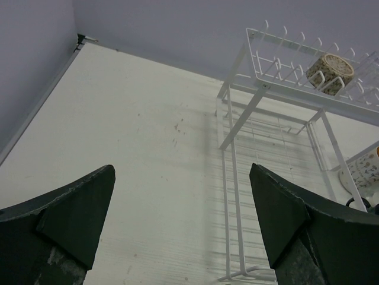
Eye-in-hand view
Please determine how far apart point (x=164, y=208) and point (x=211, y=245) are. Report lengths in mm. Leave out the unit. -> 110
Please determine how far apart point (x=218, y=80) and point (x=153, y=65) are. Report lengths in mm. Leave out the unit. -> 205
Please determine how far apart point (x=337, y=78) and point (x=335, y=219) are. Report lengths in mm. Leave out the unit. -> 390
